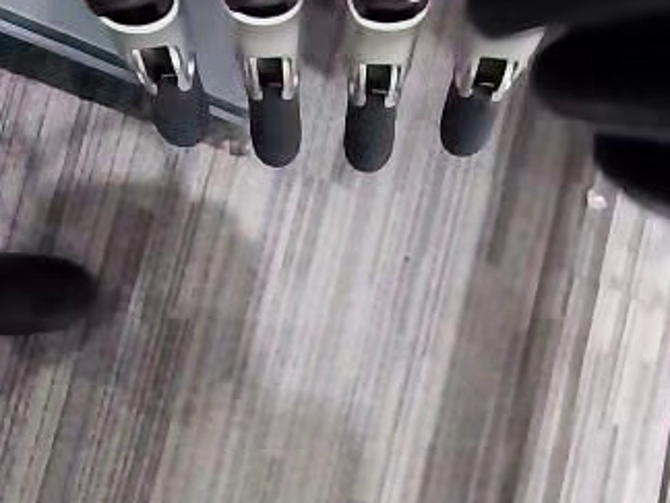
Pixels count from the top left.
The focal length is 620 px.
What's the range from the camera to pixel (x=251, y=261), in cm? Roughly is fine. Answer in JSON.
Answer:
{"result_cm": 65}
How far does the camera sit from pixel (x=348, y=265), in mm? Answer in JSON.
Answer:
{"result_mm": 695}
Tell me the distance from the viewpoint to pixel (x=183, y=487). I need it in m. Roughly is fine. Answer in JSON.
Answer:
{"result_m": 0.61}
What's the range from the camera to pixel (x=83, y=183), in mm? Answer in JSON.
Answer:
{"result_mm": 588}
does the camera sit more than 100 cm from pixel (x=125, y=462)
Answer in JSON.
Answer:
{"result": false}
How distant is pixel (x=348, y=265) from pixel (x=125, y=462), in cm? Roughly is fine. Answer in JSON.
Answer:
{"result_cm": 30}
